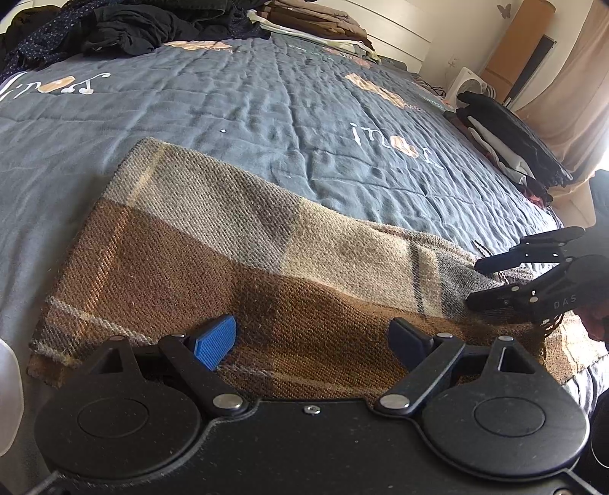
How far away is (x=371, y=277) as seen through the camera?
19.9cm

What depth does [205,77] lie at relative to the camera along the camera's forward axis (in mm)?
350

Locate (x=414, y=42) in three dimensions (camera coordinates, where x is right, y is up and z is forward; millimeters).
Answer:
(692, 1398, 1446)

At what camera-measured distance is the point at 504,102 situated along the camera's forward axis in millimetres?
1514

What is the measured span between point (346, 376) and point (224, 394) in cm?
9.8

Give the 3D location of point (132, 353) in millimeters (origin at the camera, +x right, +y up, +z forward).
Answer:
(-57, -32, 73)

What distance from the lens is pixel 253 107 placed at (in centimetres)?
33.2

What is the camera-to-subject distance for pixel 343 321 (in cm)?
16.4

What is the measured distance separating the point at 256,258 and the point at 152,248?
0.063 m

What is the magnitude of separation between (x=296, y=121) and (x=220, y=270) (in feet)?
0.877

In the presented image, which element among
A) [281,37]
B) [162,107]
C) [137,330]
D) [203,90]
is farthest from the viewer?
[281,37]

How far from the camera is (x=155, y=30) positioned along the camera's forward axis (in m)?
0.378

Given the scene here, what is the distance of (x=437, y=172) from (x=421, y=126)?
0.249m

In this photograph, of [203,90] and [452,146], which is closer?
[203,90]

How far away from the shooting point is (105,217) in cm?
13.0

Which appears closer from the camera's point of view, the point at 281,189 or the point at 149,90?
the point at 281,189

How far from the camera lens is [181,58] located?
0.395 meters

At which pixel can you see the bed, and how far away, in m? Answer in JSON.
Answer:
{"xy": [266, 106], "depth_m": 0.346}
